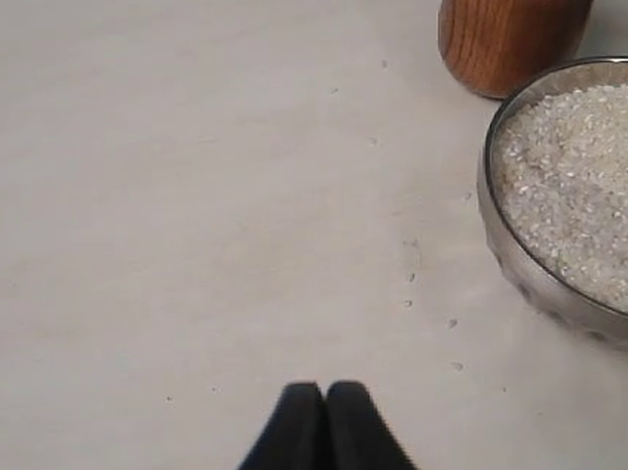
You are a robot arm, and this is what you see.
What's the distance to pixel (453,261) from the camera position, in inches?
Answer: Estimated at 14.2 inches.
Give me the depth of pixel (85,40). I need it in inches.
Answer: About 17.0 inches from the camera.
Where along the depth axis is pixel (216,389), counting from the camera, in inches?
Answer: Depth: 12.7 inches.
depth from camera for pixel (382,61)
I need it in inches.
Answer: It's 17.0 inches away.
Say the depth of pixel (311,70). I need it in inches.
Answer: Roughly 16.8 inches.
